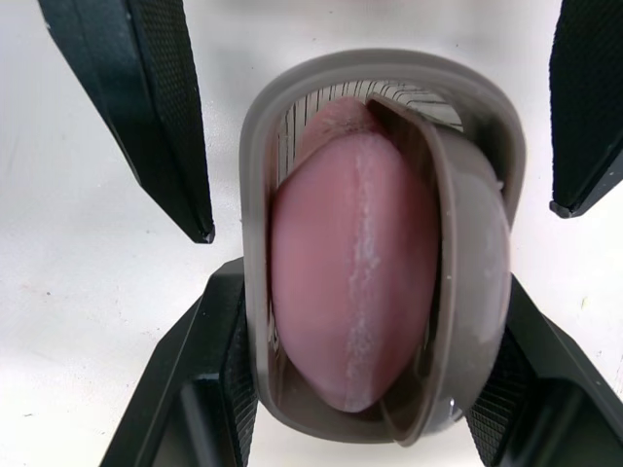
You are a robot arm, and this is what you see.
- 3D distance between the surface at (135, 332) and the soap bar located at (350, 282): 10.7 centimetres.
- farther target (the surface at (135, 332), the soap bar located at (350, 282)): The surface at (135, 332).
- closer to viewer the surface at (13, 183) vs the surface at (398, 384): The surface at (398, 384).
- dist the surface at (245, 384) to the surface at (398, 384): 2.6 centimetres.
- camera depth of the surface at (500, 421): 6.3 centimetres.
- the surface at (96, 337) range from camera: 13.2 centimetres.
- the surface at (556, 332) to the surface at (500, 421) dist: 1.9 centimetres.
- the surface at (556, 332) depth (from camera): 6.7 centimetres.
